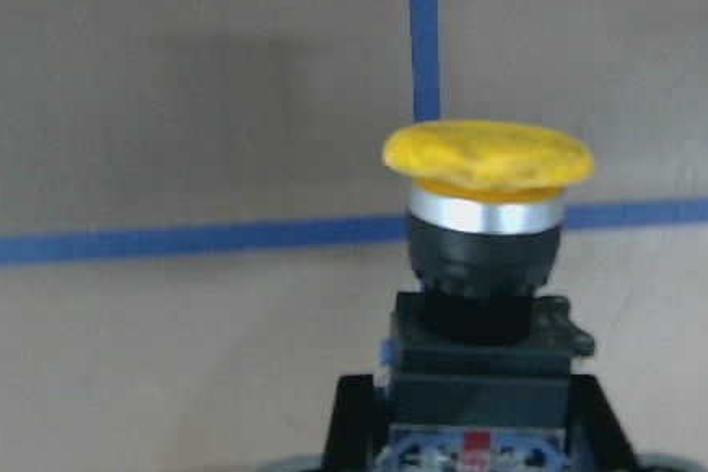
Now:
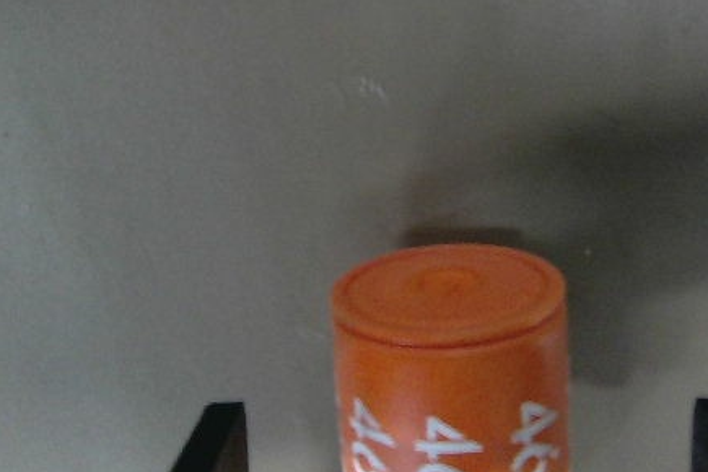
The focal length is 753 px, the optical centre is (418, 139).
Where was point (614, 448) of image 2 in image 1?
out of view
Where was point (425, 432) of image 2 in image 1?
out of view
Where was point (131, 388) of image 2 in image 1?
out of view
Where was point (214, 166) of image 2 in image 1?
[40, 421]
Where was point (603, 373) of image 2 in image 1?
out of view
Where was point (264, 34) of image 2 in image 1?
[88, 346]
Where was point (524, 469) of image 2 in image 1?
out of view
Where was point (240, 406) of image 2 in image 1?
on the gripper
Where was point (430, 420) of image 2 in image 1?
out of view
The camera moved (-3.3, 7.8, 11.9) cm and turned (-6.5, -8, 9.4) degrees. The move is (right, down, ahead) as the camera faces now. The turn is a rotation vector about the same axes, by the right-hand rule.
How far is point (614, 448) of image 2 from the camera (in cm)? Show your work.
Match in image 1: out of view, so can't triangulate
Depth ≈ 18.2 cm
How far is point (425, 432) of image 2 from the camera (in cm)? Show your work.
Match in image 1: out of view, so can't triangulate
Depth ≈ 13.1 cm
